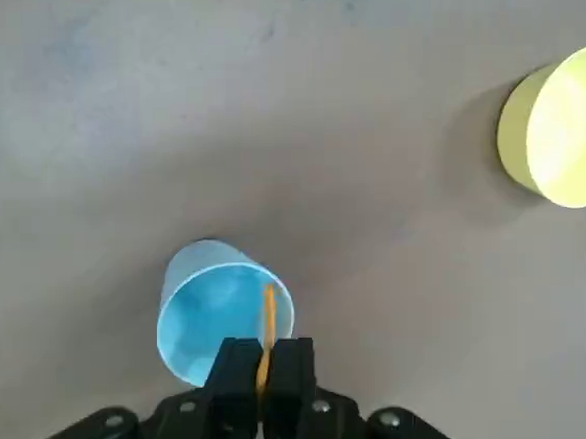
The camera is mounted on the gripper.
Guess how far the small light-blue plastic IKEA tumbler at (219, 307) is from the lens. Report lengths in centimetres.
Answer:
28.8 centimetres.
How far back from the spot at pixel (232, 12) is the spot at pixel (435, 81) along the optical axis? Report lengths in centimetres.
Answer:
4.7 centimetres.
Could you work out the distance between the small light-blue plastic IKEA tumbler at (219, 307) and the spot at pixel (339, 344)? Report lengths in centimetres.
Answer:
11.4 centimetres.
